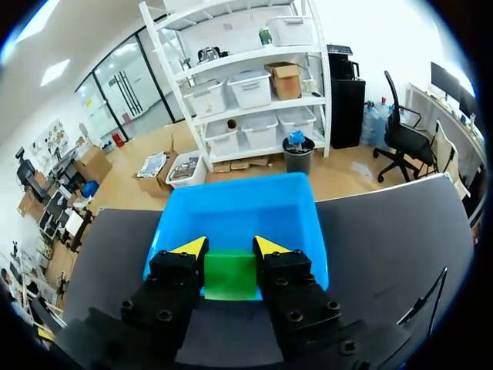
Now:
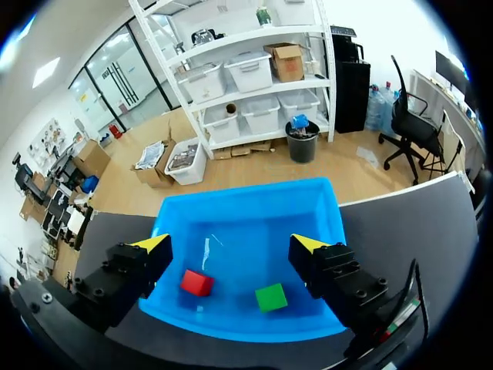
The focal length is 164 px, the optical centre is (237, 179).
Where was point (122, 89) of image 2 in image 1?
[126, 98]
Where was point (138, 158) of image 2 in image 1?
[140, 167]
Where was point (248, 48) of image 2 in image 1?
[250, 66]
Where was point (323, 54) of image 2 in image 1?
[321, 72]
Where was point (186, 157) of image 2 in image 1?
[187, 169]
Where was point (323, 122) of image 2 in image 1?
[319, 138]
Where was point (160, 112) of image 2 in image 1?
[163, 125]
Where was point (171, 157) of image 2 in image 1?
[172, 168]
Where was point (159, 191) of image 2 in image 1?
[159, 200]
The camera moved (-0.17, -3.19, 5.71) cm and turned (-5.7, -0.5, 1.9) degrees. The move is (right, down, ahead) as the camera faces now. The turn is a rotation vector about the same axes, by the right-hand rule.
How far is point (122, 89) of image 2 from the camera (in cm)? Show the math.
Same point in image 1: (126, 98)
Lens distortion: too large to triangulate
Depth ≈ 248.0 cm
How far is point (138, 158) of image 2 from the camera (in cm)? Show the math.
Same point in image 1: (140, 167)
Lens distortion: too large to triangulate
Depth ≈ 208.3 cm
